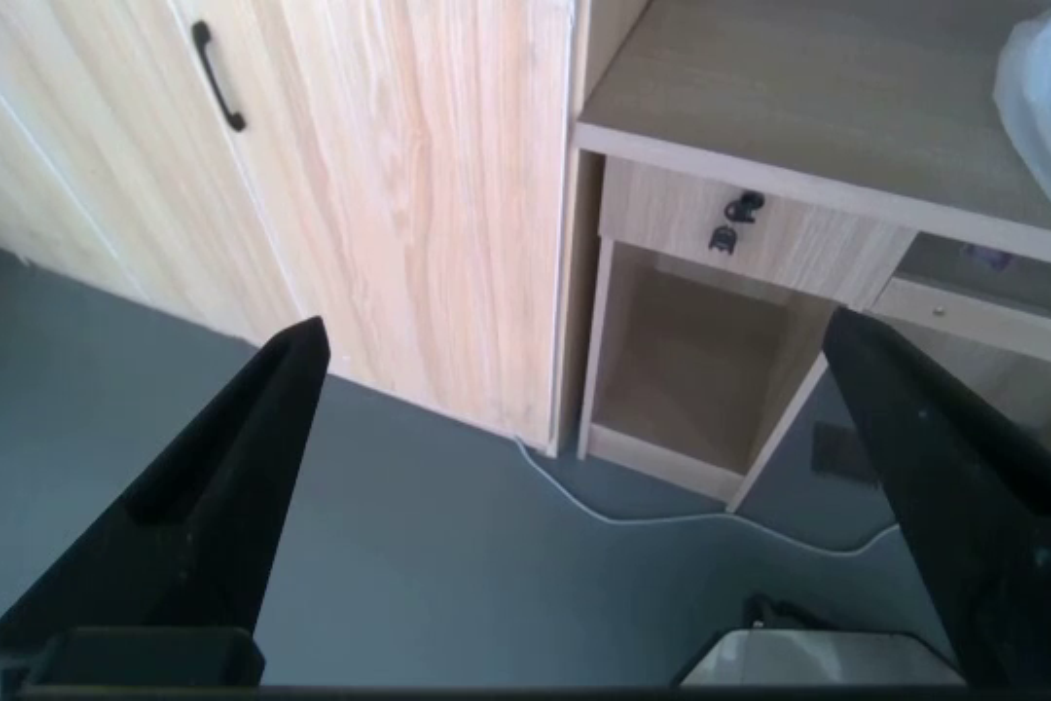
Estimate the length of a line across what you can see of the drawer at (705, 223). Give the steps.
True span ≈ 29.4 cm
Edges: (604, 197), (893, 271)
Apparent span = sqrt((893 - 604)^2 + (271 - 197)^2) = 298 px
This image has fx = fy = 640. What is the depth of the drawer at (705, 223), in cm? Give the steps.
Distance from the camera = focal length * true span / apparent span = 640 * 29.4 / 298 = 63.1 cm
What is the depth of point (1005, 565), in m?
0.08
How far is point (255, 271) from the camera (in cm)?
100.5
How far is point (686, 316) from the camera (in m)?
1.22
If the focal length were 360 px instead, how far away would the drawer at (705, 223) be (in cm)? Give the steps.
Distance from the camera = focal length * true span / apparent span = 360 * 29.4 / 298 = 35.5 cm
